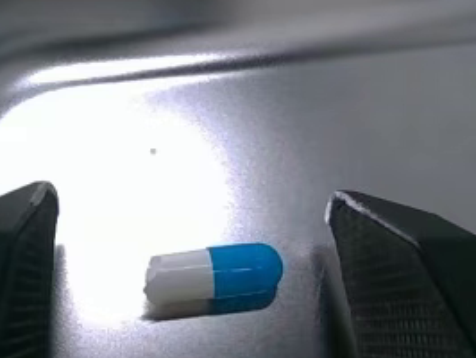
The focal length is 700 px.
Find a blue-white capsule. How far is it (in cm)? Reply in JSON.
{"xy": [222, 280], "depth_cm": 10.2}
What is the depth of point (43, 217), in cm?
10.4
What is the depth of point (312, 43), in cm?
12.6
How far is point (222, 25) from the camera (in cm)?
12.4
